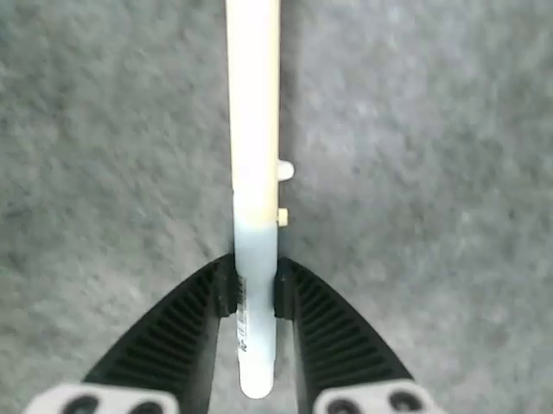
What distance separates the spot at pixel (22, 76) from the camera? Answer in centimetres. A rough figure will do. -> The spot at pixel (22, 76) sits about 10 centimeters away.
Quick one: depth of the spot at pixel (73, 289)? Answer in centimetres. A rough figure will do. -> About 12 centimeters.
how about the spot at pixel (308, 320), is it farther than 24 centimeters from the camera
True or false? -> False
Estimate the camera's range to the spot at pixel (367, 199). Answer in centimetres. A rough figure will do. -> The spot at pixel (367, 199) sits about 12 centimeters away.
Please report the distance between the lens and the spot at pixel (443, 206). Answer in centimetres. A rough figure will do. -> 12 centimeters.
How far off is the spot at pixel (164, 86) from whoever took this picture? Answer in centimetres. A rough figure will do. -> Approximately 10 centimeters.
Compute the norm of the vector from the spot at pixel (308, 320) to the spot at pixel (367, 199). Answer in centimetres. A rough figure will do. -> The distance is about 4 centimeters.
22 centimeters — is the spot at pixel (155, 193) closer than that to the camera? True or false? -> True
